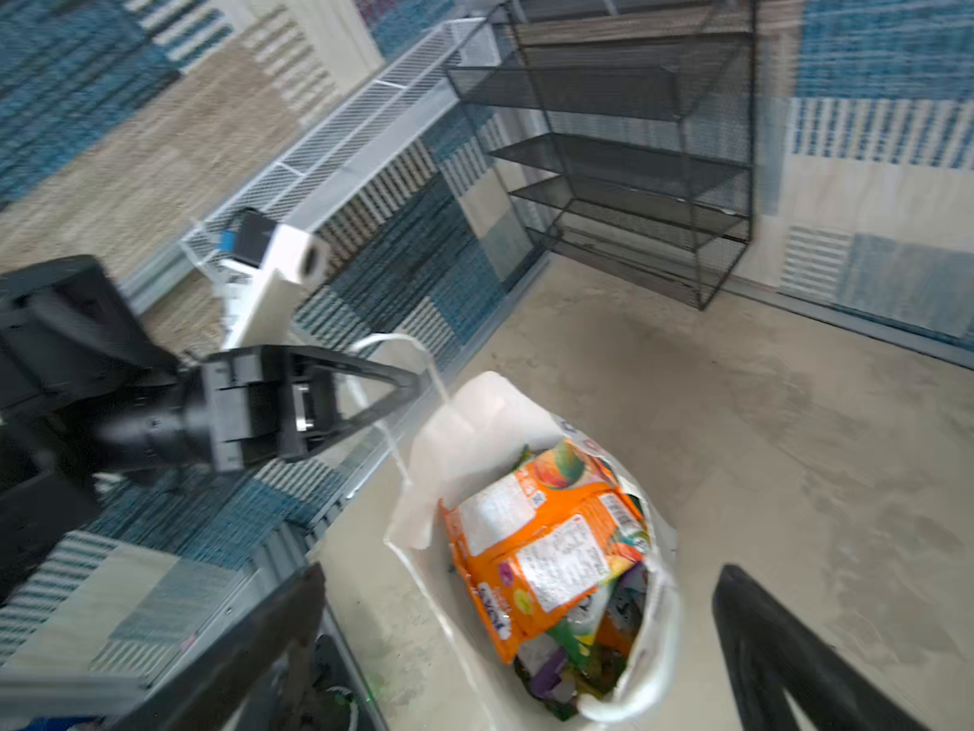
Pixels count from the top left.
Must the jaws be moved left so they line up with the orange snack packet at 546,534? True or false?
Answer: false
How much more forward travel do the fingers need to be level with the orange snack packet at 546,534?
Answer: around 17.4 centimeters
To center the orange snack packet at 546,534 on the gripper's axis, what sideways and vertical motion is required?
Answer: right: 2.6 centimeters and down: 17.7 centimeters
